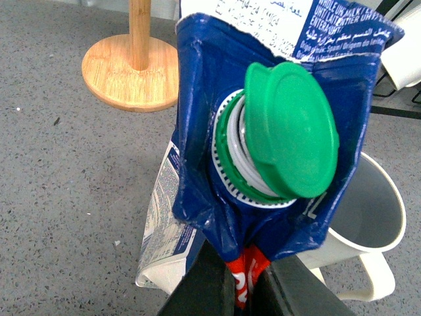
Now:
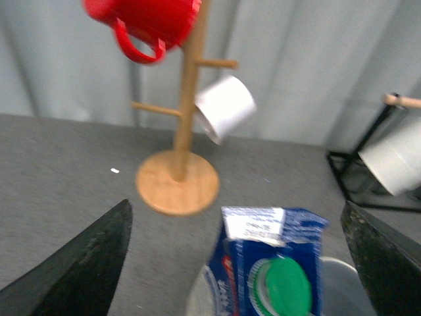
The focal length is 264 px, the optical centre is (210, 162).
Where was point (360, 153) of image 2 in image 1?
hidden
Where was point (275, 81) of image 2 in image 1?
out of view
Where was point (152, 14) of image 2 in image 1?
out of view
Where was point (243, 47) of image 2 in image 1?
out of view
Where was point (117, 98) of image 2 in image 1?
out of view
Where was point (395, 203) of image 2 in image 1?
[390, 107]
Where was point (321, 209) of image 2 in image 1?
hidden
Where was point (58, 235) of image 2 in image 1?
out of view
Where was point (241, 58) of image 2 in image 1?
out of view
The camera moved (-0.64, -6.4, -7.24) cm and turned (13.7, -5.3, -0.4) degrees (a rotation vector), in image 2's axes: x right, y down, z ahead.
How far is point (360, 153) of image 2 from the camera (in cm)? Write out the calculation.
In image 1: hidden, so can't triangulate
Depth by eye ≈ 43.9 cm
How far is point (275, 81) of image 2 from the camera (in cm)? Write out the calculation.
In image 1: out of view, so can't triangulate
Depth by eye ≈ 46.5 cm
